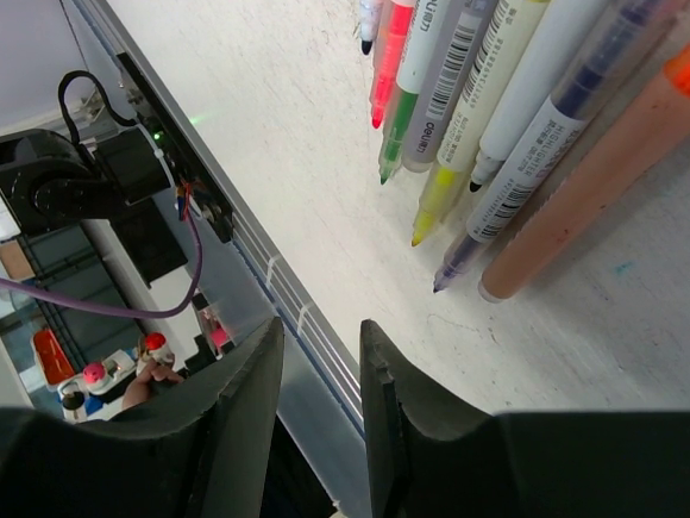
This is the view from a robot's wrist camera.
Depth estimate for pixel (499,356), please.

Depth: 6.7 in.

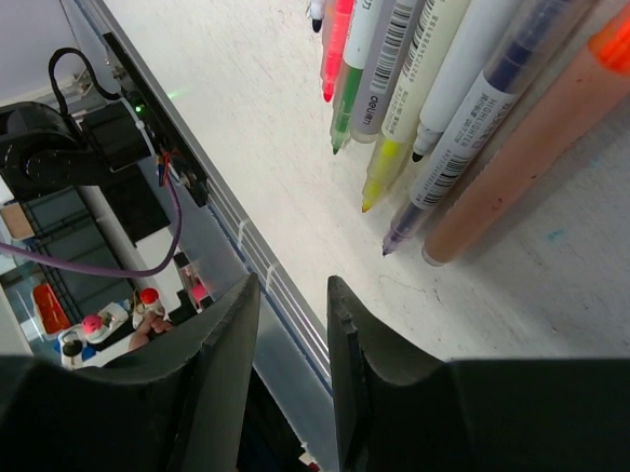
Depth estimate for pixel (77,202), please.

Depth: 96.4 in.

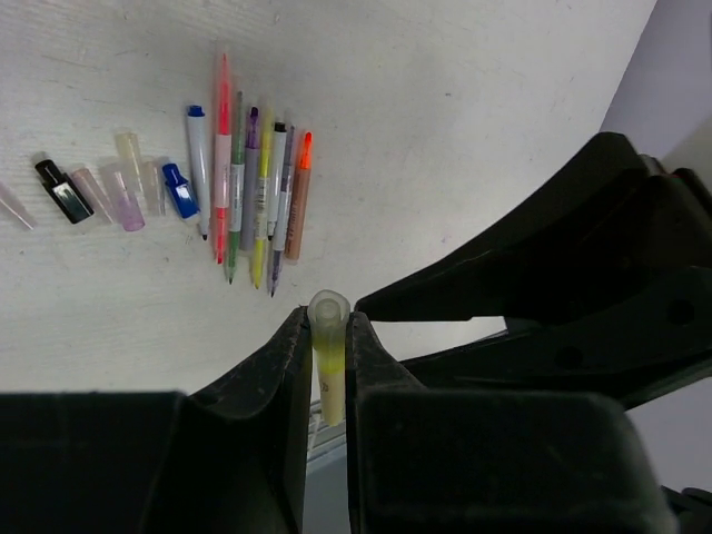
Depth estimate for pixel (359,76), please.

Depth: 13.0 in.

